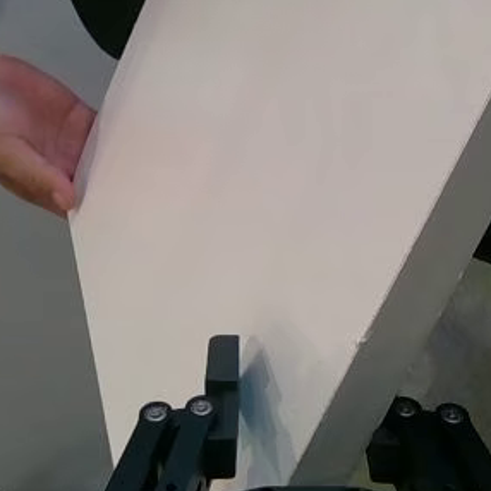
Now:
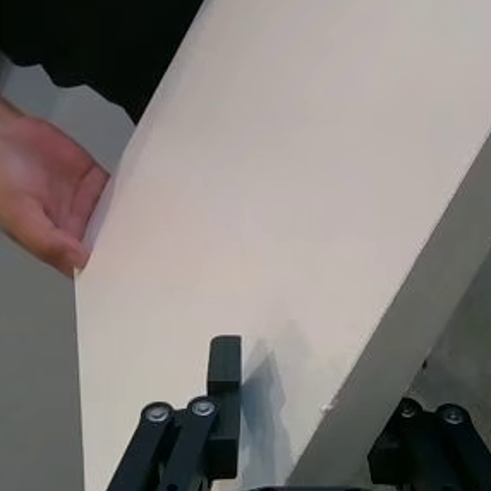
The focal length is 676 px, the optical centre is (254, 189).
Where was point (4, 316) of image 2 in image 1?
out of view
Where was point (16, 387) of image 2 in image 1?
out of view
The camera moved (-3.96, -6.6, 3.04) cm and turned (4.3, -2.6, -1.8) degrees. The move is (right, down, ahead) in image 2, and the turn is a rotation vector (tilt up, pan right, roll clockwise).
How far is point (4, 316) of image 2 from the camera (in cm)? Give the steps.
Same point in image 1: out of view, so can't triangulate
Estimated depth ~ 125.8 cm
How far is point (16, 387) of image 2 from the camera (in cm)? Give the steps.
Same point in image 1: out of view, so can't triangulate
Estimated depth ~ 129.6 cm
